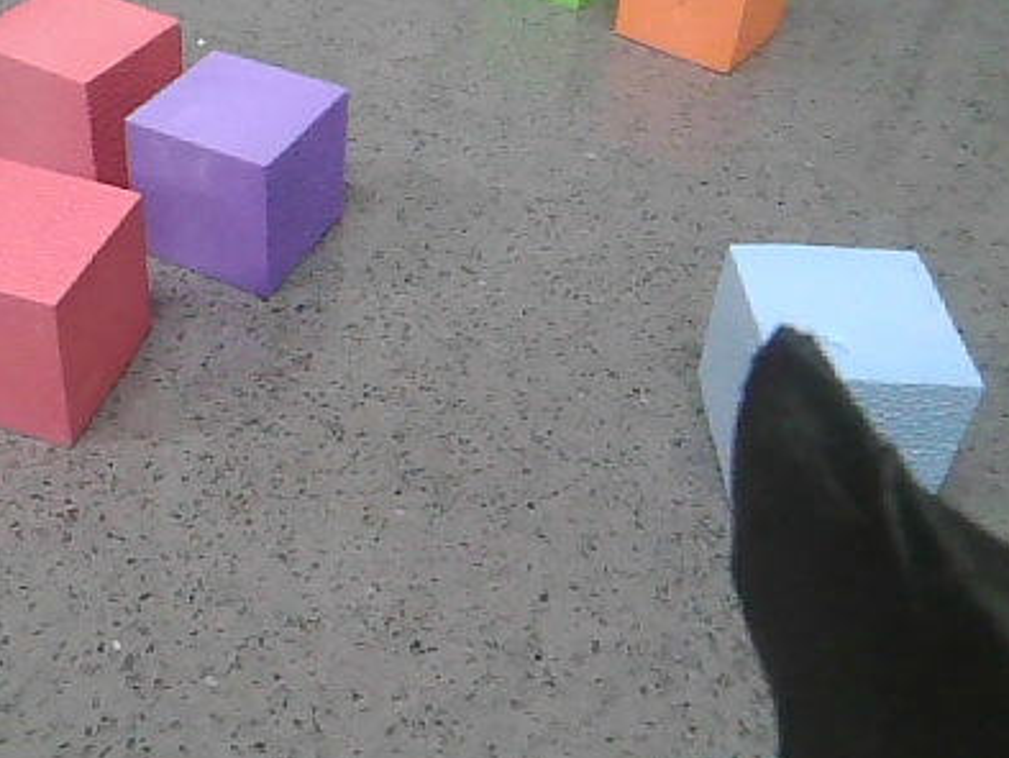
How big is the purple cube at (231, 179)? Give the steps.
True span ≈ 8.2 cm
Endpoints: (203, 273), (266, 65)
Span in pixels = √((266 − 203)² + (273 − 65)²) = 217 px
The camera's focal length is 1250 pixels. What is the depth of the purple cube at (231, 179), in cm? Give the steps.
Depth = focal length × true span ÷ span in pixels = 1250 × 8.2 ÷ 217 = 47.2 cm
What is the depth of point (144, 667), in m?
0.340
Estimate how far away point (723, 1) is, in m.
0.588
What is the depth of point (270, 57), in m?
0.606
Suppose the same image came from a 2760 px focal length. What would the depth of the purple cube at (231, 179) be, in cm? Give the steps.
Depth = focal length × true span ÷ span in pixels = 2760 × 8.2 ÷ 217 = 104.3 cm
